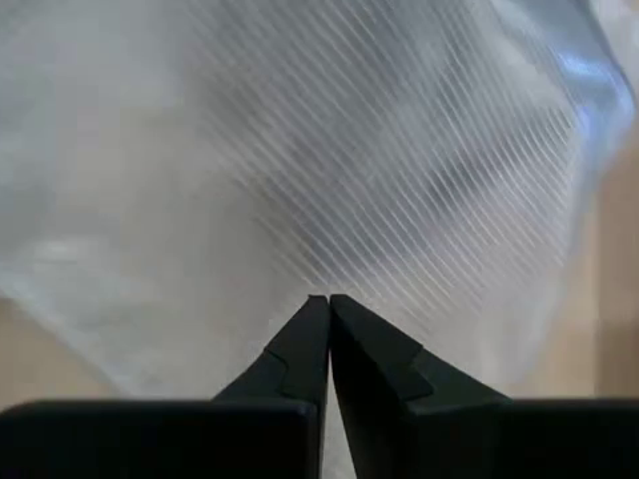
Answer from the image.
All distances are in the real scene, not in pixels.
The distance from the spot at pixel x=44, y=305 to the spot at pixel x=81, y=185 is 40 mm.
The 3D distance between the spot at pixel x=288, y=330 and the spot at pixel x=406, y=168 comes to 117 mm.
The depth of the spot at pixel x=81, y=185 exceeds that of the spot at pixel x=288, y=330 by 53 mm.
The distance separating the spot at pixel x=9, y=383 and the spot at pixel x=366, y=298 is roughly 110 mm.
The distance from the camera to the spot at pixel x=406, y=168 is 180 mm.
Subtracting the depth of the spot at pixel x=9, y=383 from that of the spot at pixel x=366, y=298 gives 47 mm.
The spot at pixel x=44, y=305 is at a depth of 118 mm.
